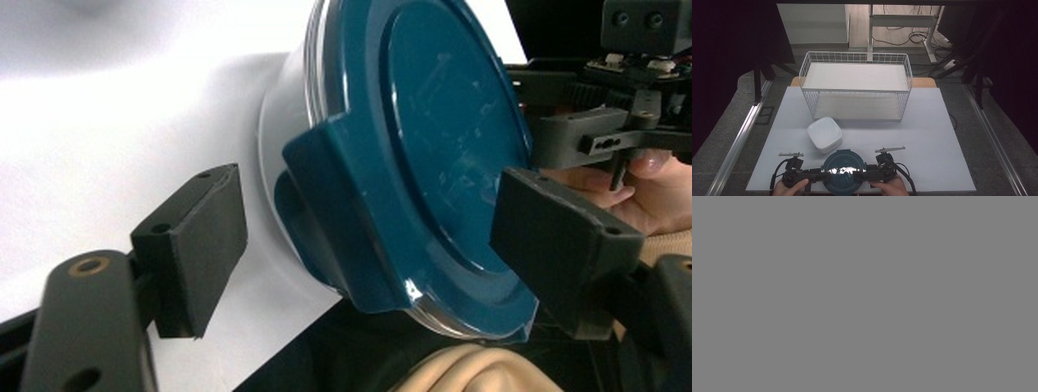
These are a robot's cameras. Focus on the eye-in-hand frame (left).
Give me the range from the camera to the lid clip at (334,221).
98 millimetres

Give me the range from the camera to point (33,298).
87 millimetres

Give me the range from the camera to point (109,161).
106 millimetres

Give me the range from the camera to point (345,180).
90 millimetres

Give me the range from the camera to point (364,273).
99 millimetres

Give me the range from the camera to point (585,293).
75 millimetres

